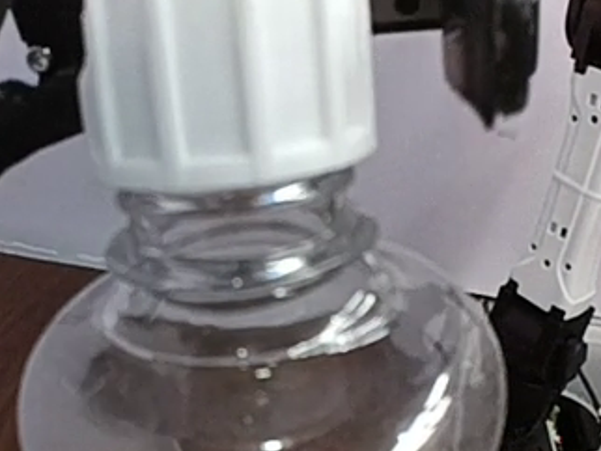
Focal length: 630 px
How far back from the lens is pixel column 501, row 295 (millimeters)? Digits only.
508
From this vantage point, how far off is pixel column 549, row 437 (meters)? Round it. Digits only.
0.54
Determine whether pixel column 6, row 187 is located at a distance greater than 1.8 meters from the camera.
Nope
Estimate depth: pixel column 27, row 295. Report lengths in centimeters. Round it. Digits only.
67
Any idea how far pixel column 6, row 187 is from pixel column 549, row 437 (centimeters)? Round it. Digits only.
71
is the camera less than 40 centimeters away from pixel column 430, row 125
Nope
